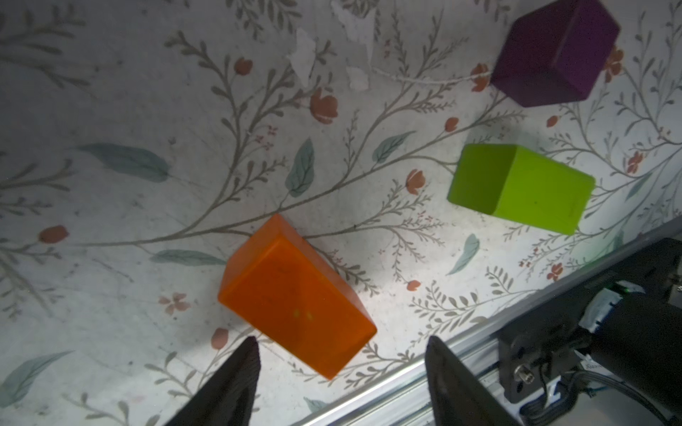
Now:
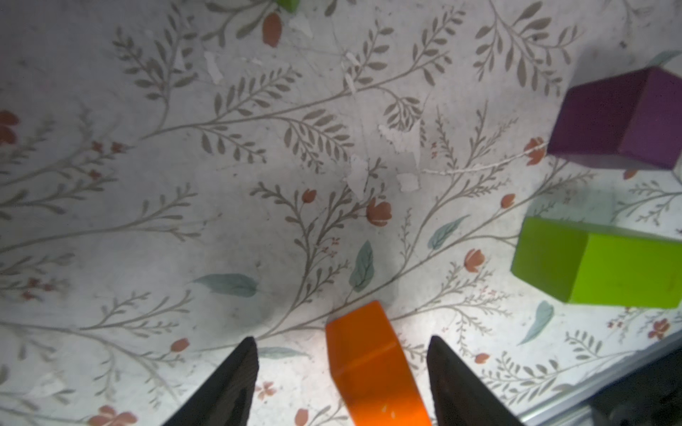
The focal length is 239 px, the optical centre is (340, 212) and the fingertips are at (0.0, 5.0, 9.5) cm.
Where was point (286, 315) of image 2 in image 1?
[207, 212]
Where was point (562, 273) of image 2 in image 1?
[491, 189]
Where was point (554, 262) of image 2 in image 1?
[485, 180]
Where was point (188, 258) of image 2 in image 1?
[69, 114]
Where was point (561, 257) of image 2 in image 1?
[491, 173]
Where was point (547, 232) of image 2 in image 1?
[483, 154]
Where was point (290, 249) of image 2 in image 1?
[216, 130]
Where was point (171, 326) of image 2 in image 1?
[39, 207]
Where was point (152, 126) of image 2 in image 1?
out of view
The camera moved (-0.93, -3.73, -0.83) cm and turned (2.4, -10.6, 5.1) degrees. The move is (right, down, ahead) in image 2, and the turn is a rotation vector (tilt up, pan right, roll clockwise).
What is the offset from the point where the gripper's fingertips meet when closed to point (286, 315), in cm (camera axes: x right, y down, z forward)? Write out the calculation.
In image 1: (207, 212)
Lens distortion: small
Without the rotation = (207, 212) rotated by (-2.4, 10.6, -5.1) degrees = (261, 231)
Disparity in y = 231 − 315 = -84 px
Pixels from centre = 231 − 212 = 19 px
Depth = (focal length × move down − pixels from centre × move ahead) ÷ disparity = (239 × (-3.73) − 19 × (-0.83)) ÷ (-84) = (-891.47 − (-15.77)) ÷ (-84) = -875.7 ÷ (-84) = 10.4 cm
Right of the camera ≈ -2.4 cm
Down from the camera ≈ 4.2 cm
Offset = (right, down, depth) − fingertips = (-2.4, 4.2, 10.4) − (0.0, 5.0, 9.5) = (-2.4, -0.8, 0.9) cm
Is that point where the fingertips would close? maybe
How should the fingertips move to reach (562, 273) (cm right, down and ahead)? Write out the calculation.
In image 1: (491, 189)
Lens distortion: small
Without the rotation = (491, 189) rotated by (-2.4, 10.6, -5.1) degrees = (558, 179)
Disparity in y = 179 − 273 = -94 px
Pixels from centre = 179 − 212 = -33 px
Depth = (focal length × move down − pixels from centre × move ahead) ÷ disparity = (239 × (-3.73) − (-33) × (-0.83)) ÷ (-94) = (-891.47 − 27.39) ÷ (-94) = -918.86 ÷ (-94) = 9.8 cm
Right of the camera = (x − centre x) × depth ÷ focal length = (562 − 340) × 9.8 ÷ 239 = 9.1 cm
Down from the camera = (y − centre y) × depth ÷ focal length = (273 − 212) × 9.8 ÷ 239 = 2.5 cm
Offset = (right, down, depth) − fingertips = (9.1, 2.5, 9.8) − (0.0, 5.0, 9.5) = (9.1, -2.5, 0.3) cm
Is that point where the fingertips would close? no
